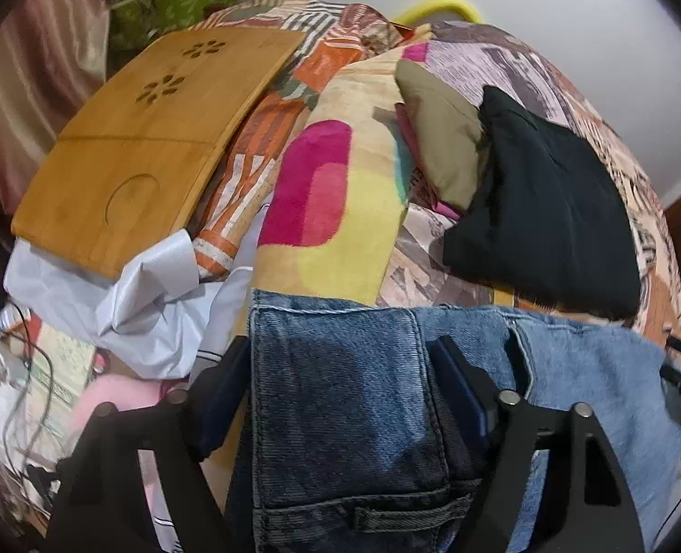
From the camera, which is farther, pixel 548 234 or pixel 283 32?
pixel 283 32

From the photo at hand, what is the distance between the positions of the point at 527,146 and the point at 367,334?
0.683 feet

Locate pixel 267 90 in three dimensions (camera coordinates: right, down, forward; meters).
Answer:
(-0.106, -0.266, 0.331)

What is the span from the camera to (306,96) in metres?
0.409

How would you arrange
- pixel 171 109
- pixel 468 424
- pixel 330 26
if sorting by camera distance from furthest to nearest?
1. pixel 330 26
2. pixel 171 109
3. pixel 468 424

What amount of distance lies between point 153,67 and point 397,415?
56.9 centimetres

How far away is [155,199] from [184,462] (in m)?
0.255

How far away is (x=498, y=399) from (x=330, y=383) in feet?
0.194

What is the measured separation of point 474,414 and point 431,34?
2.085 feet

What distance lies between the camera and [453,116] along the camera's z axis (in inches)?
8.07

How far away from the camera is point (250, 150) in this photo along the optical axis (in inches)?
11.85

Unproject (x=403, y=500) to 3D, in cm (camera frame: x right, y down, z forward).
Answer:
(2.3, 8.3, 7.8)

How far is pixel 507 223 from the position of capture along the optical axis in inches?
6.39

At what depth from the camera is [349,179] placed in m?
0.209

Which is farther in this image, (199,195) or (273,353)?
(199,195)

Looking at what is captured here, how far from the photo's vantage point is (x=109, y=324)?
0.147 metres

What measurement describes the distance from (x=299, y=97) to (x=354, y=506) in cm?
49.7

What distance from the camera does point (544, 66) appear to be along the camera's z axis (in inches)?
13.38

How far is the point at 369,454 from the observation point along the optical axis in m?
0.087

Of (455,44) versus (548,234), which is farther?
(455,44)

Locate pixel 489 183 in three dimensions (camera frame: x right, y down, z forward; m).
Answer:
(0.109, -0.068, 0.179)

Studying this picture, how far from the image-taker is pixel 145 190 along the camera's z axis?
0.735ft

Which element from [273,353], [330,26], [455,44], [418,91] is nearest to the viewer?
[273,353]
